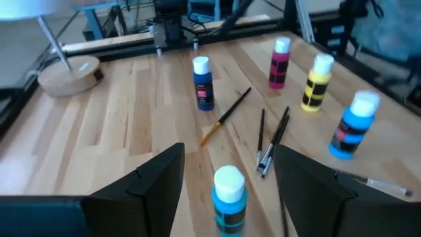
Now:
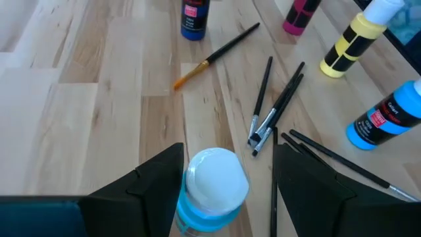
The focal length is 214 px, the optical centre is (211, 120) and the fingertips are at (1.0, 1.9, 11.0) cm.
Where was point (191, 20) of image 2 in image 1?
[203, 99]
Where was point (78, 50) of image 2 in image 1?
[136, 134]
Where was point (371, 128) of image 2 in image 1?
[339, 142]
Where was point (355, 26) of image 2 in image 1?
[311, 77]
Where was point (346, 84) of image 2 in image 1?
[323, 114]
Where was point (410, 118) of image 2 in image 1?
[357, 130]
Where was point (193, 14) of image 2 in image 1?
[203, 95]
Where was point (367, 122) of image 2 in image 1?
[336, 138]
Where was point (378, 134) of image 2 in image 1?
[346, 145]
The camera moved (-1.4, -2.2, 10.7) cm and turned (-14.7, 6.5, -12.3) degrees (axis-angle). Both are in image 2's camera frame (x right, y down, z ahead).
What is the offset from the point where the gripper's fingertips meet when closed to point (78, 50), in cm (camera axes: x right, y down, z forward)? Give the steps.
Same point in image 1: (136, 134)
Lens distortion: small
Without the rotation = (136, 134) rotated by (14.7, -6.5, 12.3) degrees = (110, 58)
Disparity in x = 110 - 78 = 32 px
Pixels from centre = 110 - 211 = -101 px
Depth = (focal length · move right - pixels from centre · move ahead) / disparity = (214 · (-1.4) - (-101) · 10.7) / 32 = (-299.6 - (-1080.7)) / 32 = 781.1 / 32 = 24.4 cm
Right of the camera ≈ -15.4 cm
Down from the camera ≈ -8.1 cm
Offset = (right, down, depth) - fingertips = (-15.4, -8.1, 24.4) - (1.0, 1.9, 11.0) = (-16.4, -10.0, 13.4) cm
Would closing now pinch that exact spot? no
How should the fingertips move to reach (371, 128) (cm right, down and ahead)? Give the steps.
Same point in image 1: (339, 142)
Lens distortion: small
Without the rotation = (339, 142) rotated by (14.7, -6.5, 12.3) degrees = (306, 110)
Disparity in x = 306 - 371 = -65 px
Pixels from centre = 306 - 211 = 95 px
Depth = (focal length · move right - pixels from centre · move ahead) / disparity = (214 · (-1.4) - 95 · 10.7) / (-65) = (-299.6 - 1016.5) / (-65) = -1316.1 / (-65) = 20.2 cm
Right of the camera = (x - centre x) · depth / focal length = (371 - 211) · 20.2 / 214 = 15.1 cm
Down from the camera = (y - centre y) · depth / focal length = (128 - 120) · 20.2 / 214 = 0.8 cm
Offset = (right, down, depth) - fingertips = (15.1, 0.8, 20.2) - (1.0, 1.9, 11.0) = (14.1, -1.1, 9.2) cm
Would closing now pinch that exact spot? no
